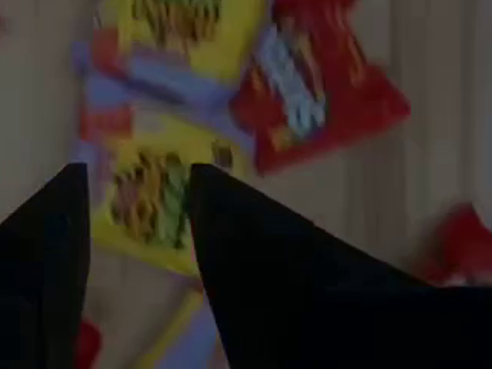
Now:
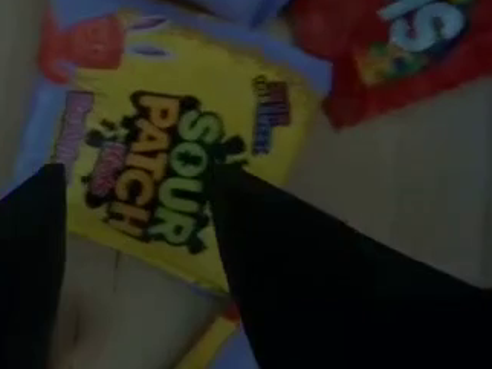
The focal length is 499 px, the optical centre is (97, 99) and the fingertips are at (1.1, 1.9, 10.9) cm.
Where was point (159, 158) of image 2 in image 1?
[156, 191]
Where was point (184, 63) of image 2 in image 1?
[170, 135]
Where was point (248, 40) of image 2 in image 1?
[207, 122]
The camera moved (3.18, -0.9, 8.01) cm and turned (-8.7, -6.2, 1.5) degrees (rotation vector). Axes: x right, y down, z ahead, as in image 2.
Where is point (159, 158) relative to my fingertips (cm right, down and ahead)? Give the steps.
Match in image 1: (156, 191)
Lens distortion: small
Corrected for the turn = (156, 191) rotated by (8.7, 6.2, -1.5) degrees = (212, 113)
Disparity in x = 212 - 159 = 53 px
Pixels from centre = 212 - 97 = 115 px
Depth = (focal length * move right - pixels from centre * move ahead) / disparity = (499 * 3.18 - 115 * 8.01) / 53 = (1586.82 - 921.15) / 53 = 665.67 / 53 = 12.6 cm
Right of the camera = (x - centre x) * depth / focal length = (159 - 97) * 12.6 / 499 = 1.6 cm
Down from the camera = (y - centre y) * depth / focal length = (158 - 99) * 12.6 / 499 = 1.5 cm
From the fingertips = (right, down, depth) - fingertips = (1.6, 1.5, 12.6) - (1.1, 1.9, 10.9) = (0.5, -0.4, 1.7) cm
Would the fingertips close on that exact spot? no
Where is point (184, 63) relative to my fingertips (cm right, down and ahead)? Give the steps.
Match in image 1: (170, 135)
Lens distortion: small
Corrected for the turn = (170, 135) rotated by (8.7, 6.2, -1.5) degrees = (226, 56)
Disparity in x = 226 - 184 = 42 px
Pixels from centre = 226 - 97 = 129 px
Depth = (focal length * move right - pixels from centre * move ahead) / disparity = (499 * 3.18 - 129 * 8.01) / 42 = (1586.82 - 1033.29) / 42 = 553.53 / 42 = 13.2 cm
Right of the camera = (x - centre x) * depth / focal length = (184 - 97) * 13.2 / 499 = 2.3 cm
Down from the camera = (y - centre y) * depth / focal length = (63 - 99) * 13.2 / 499 = -1.0 cm
From the fingertips = (right, down, depth) - fingertips = (2.3, -1.0, 13.2) - (1.1, 1.9, 10.9) = (1.2, -2.9, 2.3) cm
Would the fingertips close on that exact spot? no
